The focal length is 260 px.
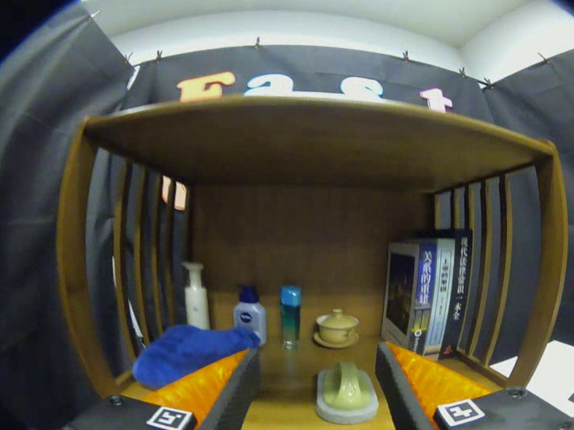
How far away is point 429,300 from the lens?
362mm

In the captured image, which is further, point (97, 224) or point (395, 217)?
point (97, 224)

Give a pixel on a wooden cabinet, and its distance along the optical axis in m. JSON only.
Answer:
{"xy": [313, 138], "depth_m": 0.305}

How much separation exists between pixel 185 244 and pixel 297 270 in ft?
0.82

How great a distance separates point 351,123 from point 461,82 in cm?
139.5

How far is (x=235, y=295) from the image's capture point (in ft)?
1.79

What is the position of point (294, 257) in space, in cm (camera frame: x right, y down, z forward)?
(1.5, 10.2, 55.2)

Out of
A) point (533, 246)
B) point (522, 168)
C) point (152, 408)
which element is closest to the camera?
point (152, 408)

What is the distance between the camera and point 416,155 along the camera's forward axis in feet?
1.06

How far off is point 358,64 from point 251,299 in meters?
1.23

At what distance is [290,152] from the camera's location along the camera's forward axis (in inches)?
14.04

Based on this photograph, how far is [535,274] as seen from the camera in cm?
75.2

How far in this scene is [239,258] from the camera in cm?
55.5

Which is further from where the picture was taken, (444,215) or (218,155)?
(444,215)

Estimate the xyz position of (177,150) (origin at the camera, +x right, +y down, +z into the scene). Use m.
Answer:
(-0.154, -0.107, 0.341)

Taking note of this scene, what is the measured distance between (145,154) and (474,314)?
0.60 m

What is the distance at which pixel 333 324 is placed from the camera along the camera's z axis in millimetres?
449

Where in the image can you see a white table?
[567,375]

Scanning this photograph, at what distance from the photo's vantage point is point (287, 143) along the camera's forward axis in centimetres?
32.5
